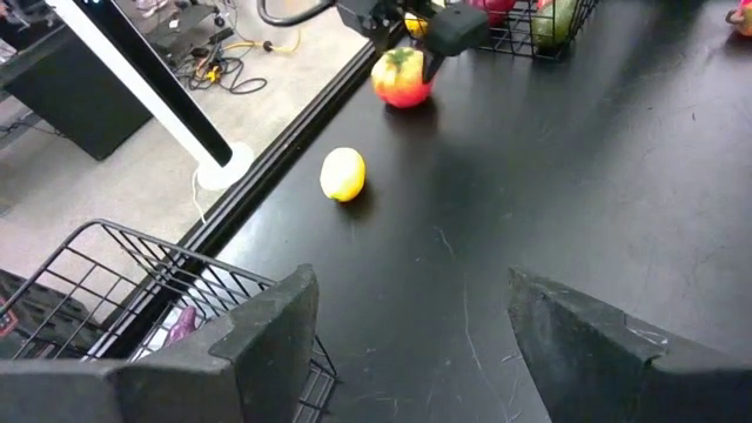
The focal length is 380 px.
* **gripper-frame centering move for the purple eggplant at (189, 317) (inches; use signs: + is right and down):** (-8.2, 7.0)
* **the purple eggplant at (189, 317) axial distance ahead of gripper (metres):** 0.234
